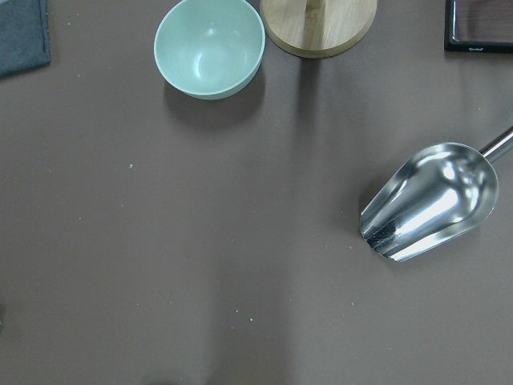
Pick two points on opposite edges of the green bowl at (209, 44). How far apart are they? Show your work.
True size ≈ 13.2 cm
Opposite edges: (154, 49), (263, 49)
Size in pixels = 263 - 154 = 109 px
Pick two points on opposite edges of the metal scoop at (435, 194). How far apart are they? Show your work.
True size ≈ 15.0 cm
Opposite edges: (361, 230), (492, 167)
Size in pixels = sqrt((492 - 361)^2 + (230 - 167)^2) = 145 px
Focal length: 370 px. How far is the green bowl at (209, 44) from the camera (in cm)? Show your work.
Distance = focal length * true size / size in pixels = 370 * 13.2 / 109 = 44.8 cm
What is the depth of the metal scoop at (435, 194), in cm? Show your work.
Distance = focal length * true size / size in pixels = 370 * 15.0 / 145 = 38.3 cm
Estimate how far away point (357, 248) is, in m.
0.433
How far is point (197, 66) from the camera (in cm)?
48.6
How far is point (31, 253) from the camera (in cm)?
48.4
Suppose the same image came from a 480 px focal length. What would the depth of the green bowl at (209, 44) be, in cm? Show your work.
Distance = focal length * true size / size in pixels = 480 * 13.2 / 109 = 58.1 cm
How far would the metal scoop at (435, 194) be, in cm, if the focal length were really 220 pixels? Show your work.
Distance = focal length * true size / size in pixels = 220 * 15.0 / 145 = 22.8 cm
